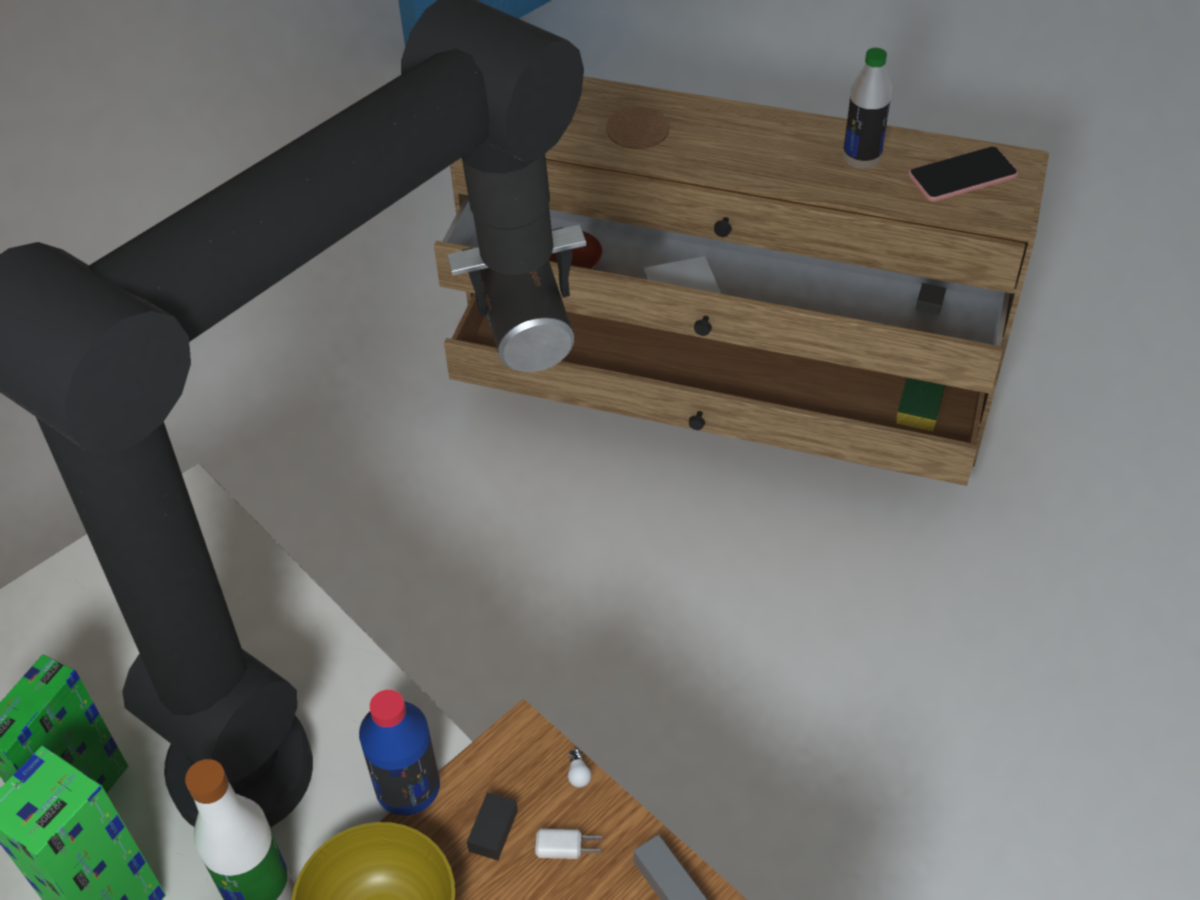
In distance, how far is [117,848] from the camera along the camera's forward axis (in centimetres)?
126.1

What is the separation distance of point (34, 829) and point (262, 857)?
184 mm

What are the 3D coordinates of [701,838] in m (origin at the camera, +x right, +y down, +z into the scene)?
(0.145, 0.554, 2.155)

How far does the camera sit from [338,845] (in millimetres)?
1340

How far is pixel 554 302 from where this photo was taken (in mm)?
1435

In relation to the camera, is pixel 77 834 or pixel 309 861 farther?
pixel 309 861

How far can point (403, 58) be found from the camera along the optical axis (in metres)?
1.222

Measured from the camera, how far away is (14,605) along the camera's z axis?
1.571 metres

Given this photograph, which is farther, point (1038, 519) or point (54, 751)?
point (1038, 519)

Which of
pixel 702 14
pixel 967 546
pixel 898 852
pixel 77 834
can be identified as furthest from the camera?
pixel 702 14

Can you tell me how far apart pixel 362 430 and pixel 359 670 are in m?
1.189

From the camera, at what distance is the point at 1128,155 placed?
308.5 centimetres

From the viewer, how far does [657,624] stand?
2.387 metres

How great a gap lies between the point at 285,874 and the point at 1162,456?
180.0 cm

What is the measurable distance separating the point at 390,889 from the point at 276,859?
0.119m

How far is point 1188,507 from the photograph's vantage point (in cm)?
251.1

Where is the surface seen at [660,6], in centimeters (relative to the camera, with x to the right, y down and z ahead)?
(13.8, -101.4, 345.5)
